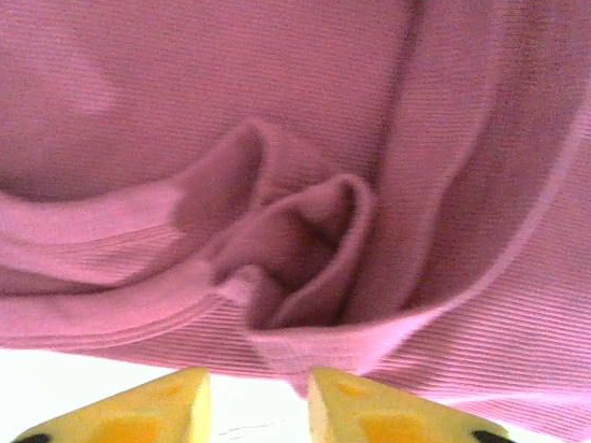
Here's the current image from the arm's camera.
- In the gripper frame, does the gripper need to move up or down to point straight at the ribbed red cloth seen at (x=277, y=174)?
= up
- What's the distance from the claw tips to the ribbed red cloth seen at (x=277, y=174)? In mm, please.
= 71
